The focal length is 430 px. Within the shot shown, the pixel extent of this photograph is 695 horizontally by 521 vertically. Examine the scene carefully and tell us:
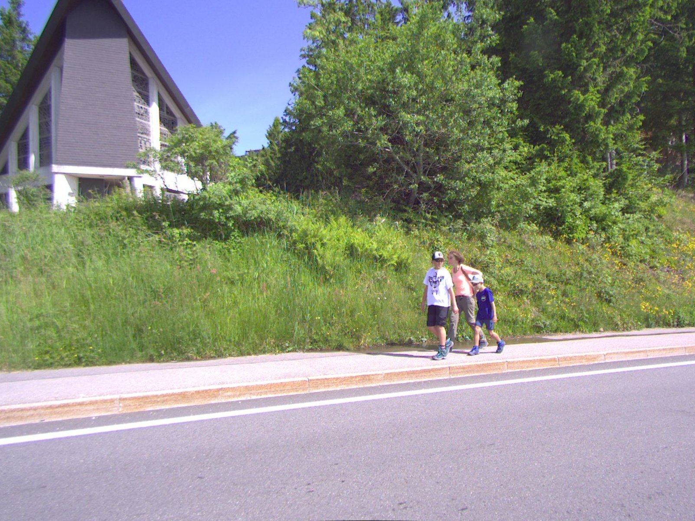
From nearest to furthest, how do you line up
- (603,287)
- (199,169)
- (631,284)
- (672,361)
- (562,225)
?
(672,361) → (199,169) → (603,287) → (631,284) → (562,225)

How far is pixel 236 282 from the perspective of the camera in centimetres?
851

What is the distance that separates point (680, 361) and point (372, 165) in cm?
754

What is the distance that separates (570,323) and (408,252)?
4.14m

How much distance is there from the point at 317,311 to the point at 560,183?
10023 mm

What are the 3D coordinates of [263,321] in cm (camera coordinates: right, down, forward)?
(-147, 104, 764)

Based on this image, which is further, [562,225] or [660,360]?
[562,225]

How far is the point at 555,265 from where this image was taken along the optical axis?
38.3ft

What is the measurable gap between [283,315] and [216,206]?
9.98ft

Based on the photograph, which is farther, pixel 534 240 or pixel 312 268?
pixel 534 240

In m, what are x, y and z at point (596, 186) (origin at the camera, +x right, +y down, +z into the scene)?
(8.07, -2.29, 13.47)

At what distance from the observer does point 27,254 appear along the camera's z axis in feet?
25.9

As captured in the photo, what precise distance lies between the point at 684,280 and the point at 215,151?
1408 cm

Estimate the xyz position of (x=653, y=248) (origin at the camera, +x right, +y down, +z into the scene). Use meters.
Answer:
(10.56, -0.40, 14.19)

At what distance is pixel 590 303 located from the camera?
33.3 ft

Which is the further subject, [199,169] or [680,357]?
[199,169]

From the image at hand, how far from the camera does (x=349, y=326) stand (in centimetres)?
810

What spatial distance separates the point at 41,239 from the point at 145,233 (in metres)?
1.74

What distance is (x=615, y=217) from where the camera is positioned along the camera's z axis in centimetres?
1404

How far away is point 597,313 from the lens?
10.1 m

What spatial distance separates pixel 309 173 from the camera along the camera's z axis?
123 ft

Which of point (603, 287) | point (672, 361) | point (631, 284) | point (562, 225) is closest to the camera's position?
point (672, 361)

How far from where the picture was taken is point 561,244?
12761 millimetres
